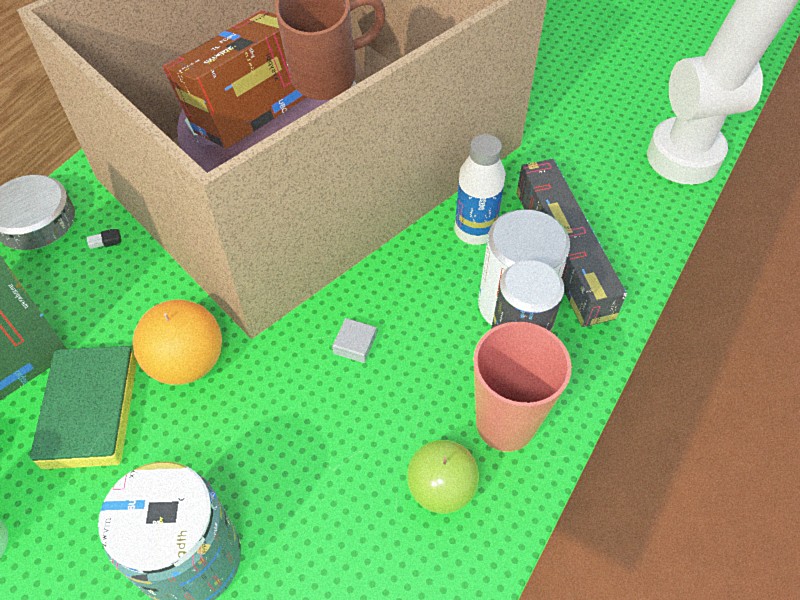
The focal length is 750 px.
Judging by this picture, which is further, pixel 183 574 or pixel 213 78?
pixel 213 78

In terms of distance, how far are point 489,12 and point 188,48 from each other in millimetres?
352

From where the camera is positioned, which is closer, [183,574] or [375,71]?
[183,574]

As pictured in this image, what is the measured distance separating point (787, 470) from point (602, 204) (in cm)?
92.7

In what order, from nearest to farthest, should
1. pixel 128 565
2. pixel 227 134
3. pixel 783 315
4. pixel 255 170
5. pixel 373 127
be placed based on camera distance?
pixel 128 565 → pixel 255 170 → pixel 373 127 → pixel 227 134 → pixel 783 315

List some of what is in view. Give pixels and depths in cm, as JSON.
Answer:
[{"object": "jar", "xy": [170, 533], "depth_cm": 51.6}, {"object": "box", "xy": [586, 256], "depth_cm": 74.4}]

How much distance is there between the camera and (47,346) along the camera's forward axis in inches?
27.69

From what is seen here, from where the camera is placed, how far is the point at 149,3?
0.766 meters

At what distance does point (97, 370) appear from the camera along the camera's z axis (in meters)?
0.693

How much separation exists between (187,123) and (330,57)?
0.198 meters

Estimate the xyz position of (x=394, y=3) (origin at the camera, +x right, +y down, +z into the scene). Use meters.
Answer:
(-0.007, -0.360, 0.908)

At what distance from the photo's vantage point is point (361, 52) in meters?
0.874

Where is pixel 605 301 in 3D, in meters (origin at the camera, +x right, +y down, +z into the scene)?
(0.198, 0.001, 0.720)

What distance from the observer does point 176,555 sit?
0.508 metres

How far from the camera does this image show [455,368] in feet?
2.376

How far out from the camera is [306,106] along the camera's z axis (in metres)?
0.880

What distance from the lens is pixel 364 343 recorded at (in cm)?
72.1

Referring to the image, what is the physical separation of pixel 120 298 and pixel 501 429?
41.4cm
